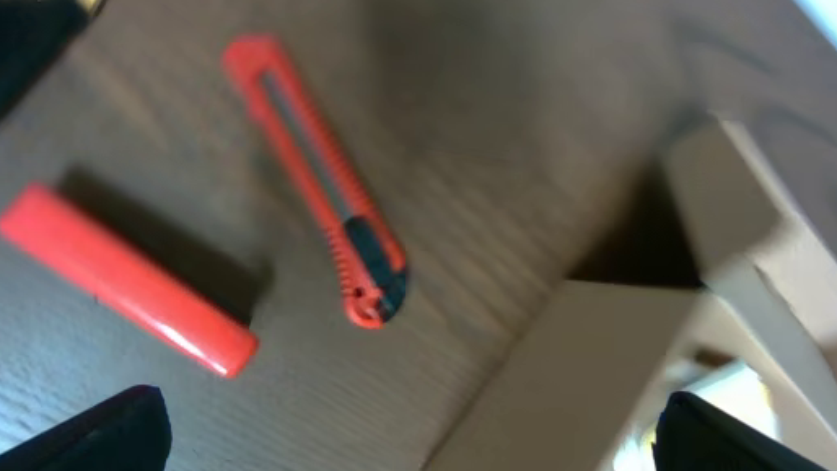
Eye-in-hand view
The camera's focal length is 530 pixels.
So is the red box cutter at pixel [363, 245] left of the fingers, or right of them?

left

